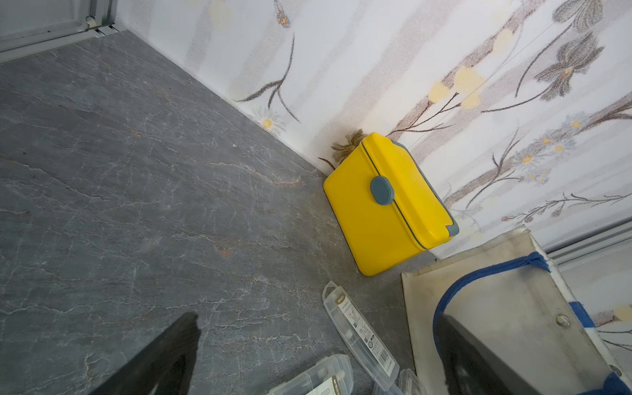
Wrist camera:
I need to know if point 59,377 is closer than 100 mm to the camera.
no
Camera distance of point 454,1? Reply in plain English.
The z-distance from the camera to point 454,1 is 36.5 cm.
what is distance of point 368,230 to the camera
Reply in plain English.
Relative to the camera, point 368,230 sits at a depth of 41.1 cm.
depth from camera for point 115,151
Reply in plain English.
The distance from the camera to point 115,151 is 26.4 cm.
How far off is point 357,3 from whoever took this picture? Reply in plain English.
The camera is separated from point 357,3 by 37.2 cm.
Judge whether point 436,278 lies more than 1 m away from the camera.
no
